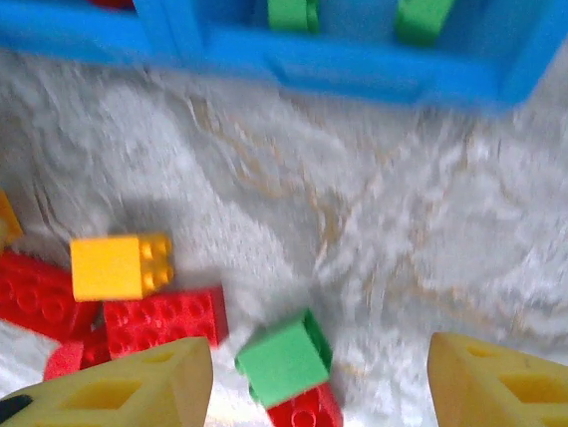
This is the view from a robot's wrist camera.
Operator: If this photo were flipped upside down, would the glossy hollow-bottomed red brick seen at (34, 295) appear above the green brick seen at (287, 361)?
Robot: no
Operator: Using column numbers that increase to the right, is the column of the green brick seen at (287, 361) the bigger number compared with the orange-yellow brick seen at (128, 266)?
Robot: yes
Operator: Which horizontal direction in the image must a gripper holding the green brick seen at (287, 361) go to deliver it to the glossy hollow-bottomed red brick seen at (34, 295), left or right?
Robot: left
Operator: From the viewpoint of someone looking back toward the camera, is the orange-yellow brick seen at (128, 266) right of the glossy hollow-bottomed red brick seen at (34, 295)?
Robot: no
